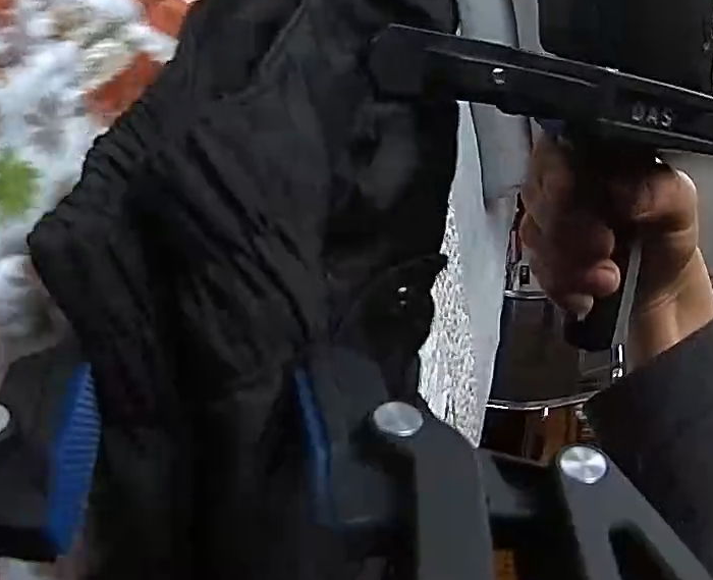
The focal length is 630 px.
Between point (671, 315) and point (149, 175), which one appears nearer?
point (149, 175)

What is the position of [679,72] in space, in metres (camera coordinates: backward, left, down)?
(-0.212, -0.131, -0.073)

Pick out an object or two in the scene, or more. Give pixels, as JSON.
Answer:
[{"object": "black pants", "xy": [259, 175]}]

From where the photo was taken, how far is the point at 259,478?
4.81 inches

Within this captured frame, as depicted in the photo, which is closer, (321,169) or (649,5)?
(321,169)

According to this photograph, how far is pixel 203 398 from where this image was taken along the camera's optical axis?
118mm

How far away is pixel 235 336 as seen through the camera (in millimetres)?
117

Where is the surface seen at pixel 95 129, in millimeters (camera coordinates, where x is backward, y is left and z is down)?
(-127, 57, -35)

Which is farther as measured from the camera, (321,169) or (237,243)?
(321,169)

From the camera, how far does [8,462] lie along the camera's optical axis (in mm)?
74

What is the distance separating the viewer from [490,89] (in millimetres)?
178

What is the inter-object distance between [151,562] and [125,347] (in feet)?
0.169

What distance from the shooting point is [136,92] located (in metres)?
0.140

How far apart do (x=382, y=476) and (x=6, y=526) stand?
0.162 ft

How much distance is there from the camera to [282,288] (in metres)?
0.123

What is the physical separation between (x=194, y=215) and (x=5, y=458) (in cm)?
5.6

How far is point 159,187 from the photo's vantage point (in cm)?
10.9

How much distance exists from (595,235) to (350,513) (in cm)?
19.6
